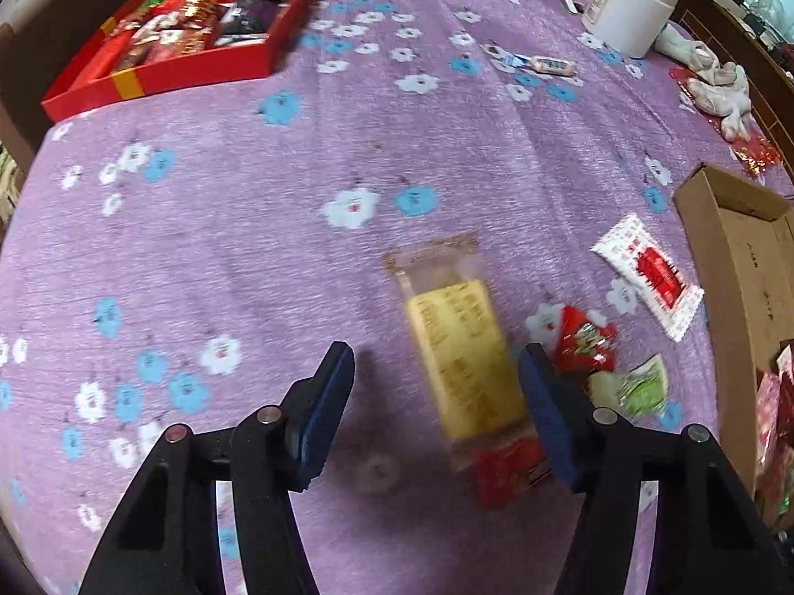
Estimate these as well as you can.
the long yellow snack bar, width
Report lengths in inches. Number only. 1.4
hey which is further back, the red box or the white canister white canister
Tell me the distance between the white canister at x=628, y=10 and the long yellow snack bar at x=469, y=365. Report lengths in inches. Number only. 14.3
